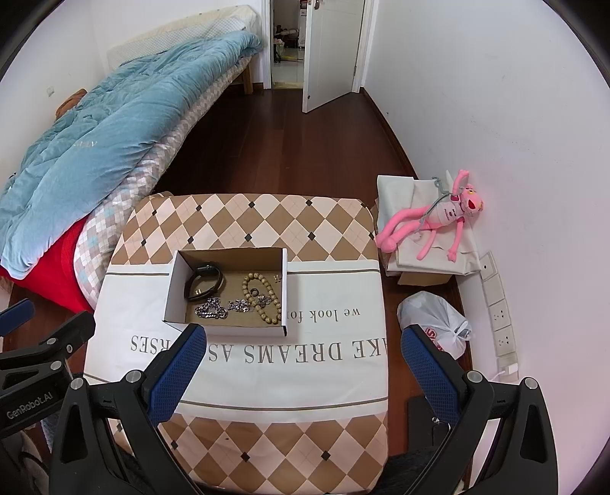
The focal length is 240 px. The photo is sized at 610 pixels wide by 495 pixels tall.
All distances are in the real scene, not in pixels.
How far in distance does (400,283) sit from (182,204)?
756 mm

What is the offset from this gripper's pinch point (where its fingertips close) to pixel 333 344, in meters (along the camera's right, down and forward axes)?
(0.048, 0.100, 0.226)

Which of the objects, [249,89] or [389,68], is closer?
[389,68]

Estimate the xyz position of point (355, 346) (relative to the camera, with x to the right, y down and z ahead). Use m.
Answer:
(0.084, 0.141, 0.354)

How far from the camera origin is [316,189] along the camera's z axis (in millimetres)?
1161

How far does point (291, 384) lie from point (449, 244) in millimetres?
760

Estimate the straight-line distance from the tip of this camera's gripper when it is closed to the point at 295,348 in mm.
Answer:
245

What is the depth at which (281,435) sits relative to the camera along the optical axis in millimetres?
280

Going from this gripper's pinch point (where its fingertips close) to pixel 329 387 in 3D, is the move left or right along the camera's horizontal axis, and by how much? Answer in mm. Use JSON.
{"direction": "right", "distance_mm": 39}

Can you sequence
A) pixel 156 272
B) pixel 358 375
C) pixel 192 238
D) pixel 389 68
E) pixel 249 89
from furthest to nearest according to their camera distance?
1. pixel 249 89
2. pixel 389 68
3. pixel 192 238
4. pixel 156 272
5. pixel 358 375

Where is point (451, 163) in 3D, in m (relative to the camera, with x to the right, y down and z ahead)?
(0.633, -0.408, 0.797)

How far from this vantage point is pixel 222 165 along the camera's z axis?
1238 millimetres

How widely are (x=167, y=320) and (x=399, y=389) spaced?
0.793 metres

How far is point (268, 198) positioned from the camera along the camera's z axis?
0.499 meters

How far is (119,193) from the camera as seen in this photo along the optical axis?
1.591 feet

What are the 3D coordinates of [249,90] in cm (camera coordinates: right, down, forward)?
(-50.3, -160.0, 176.2)

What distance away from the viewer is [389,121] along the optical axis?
1396 mm

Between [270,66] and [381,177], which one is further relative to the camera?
[270,66]

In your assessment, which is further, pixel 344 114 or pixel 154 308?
pixel 344 114

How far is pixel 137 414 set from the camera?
4.5cm

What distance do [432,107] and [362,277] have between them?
40.47 inches

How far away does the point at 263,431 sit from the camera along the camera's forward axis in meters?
0.281

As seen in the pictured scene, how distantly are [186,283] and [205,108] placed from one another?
95.2 centimetres

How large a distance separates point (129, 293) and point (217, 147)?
49.49 inches

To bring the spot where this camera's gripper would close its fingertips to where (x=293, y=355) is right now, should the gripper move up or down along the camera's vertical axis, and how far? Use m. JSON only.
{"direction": "down", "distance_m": 0.113}

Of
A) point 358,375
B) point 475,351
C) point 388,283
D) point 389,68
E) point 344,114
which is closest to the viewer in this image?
point 358,375

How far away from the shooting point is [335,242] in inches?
17.71
